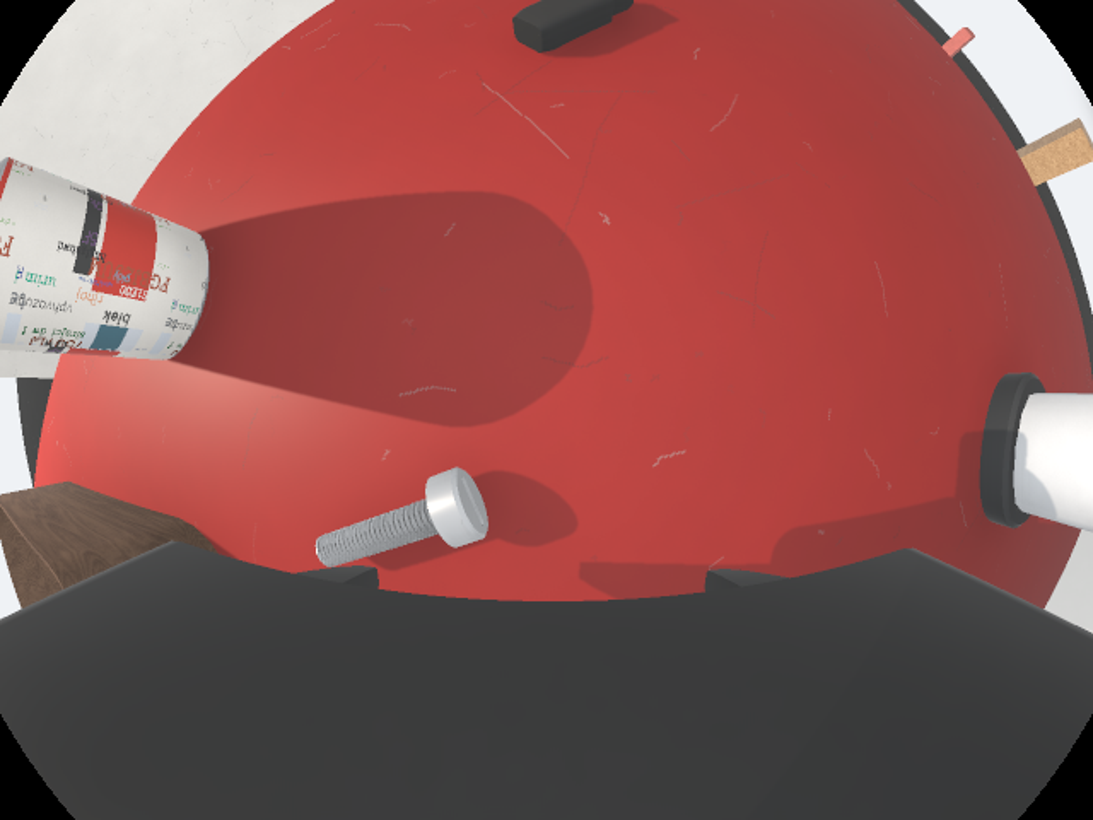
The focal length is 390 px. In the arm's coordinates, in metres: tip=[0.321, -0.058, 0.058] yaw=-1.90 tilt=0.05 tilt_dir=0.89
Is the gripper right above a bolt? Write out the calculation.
Bolt: pixel (414, 521)
Where the gripper would land: (547, 535)
Gap right in the picture ≈ -0.040 m
Gap up in the picture ≈ 0.008 m
Picture right, in the arm's axes = (cos(yaw), sin(yaw)) = (cos(-1.90), sin(-1.90)) = (-0.323, -0.946)
Picture up, in the arm's axes = (-sin(yaw), cos(yaw)) = (0.946, -0.323)
Move = gap right × picture right + gap up × picture up = -0.040 × (-0.323, -0.946) + 0.008 × (0.946, -0.323) = (0.020, 0.035) m
Goal = tip + move = (0.321, -0.058) + (0.020, 0.035) = (0.341, -0.023) m
Distance to move = √(0.020² + 0.035²) = 0.040 m
Lined up (within 0.02 m)? 0.040 ≥ 0.02, so no
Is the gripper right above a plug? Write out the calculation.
Plug: pixel (562, 21)
Where the gripper would land: (547, 535)
Gap right in the picture ≈ 0.004 m
Gap up in the picture ≈ 0.195 m
Picture right, in the arm's axes = (cos(yaw), sin(yaw)) = (cos(-1.90), sin(-1.90)) = (-0.323, -0.946)
Picture up, in the arm's axes = (-sin(yaw), cos(yaw)) = (0.946, -0.323)
Move = gap right × picture right + gap up × picture up = 0.004 × (-0.323, -0.946) + 0.195 × (0.946, -0.323) = (0.183, -0.067) m
Goal = tip + move = (0.321, -0.058) + (0.183, -0.067) = (0.504, -0.125) m
Distance to move = √(0.183² + (-0.067)²) = 0.195 m
Lined up (within 0.02 m)? 0.195 ≥ 0.02, so no
